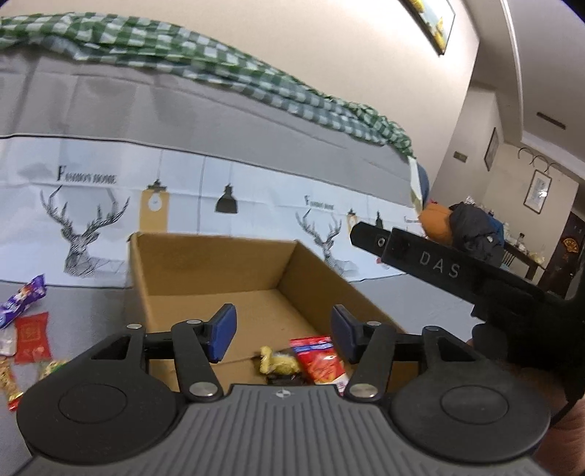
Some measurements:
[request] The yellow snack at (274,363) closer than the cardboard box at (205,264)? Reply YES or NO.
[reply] YES.
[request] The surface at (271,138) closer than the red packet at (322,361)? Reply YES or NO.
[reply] NO.
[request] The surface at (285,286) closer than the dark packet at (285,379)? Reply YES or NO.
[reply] NO.
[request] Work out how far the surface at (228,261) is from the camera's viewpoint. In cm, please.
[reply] 40.0 cm.
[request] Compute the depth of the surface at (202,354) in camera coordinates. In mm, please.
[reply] 76 mm.
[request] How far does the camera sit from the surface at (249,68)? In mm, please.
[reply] 547 mm.
